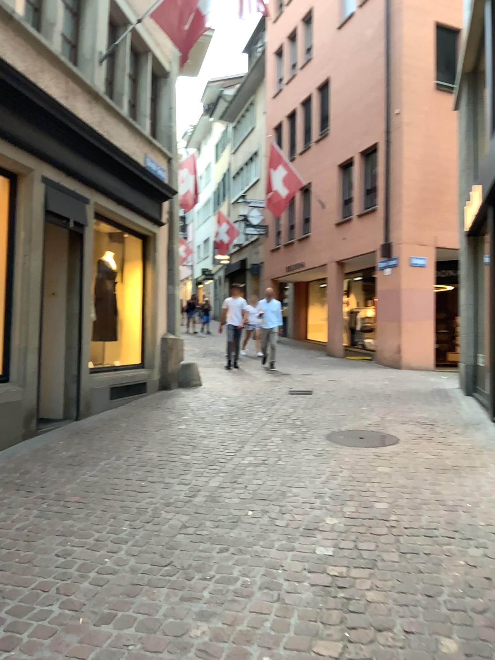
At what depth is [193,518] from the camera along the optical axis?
11.1ft

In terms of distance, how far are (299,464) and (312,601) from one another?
6.86 feet

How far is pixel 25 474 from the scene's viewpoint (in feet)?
13.7

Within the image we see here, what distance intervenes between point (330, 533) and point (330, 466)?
130cm

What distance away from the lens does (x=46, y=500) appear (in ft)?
12.0

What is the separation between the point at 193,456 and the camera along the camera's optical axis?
4.77m

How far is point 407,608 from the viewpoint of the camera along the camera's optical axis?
235 centimetres

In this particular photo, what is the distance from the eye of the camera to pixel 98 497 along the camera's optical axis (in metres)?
3.72

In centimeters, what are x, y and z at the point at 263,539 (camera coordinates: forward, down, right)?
(308, 121, 9)

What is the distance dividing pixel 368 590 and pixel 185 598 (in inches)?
32.6

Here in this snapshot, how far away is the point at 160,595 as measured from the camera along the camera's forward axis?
8.14 ft

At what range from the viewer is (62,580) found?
8.59 ft

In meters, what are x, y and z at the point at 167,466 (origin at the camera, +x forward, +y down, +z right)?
(4.47, 1.17, -0.64)

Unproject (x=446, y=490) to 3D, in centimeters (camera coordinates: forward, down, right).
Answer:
(379, 115, 137)

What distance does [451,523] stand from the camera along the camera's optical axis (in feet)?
10.6
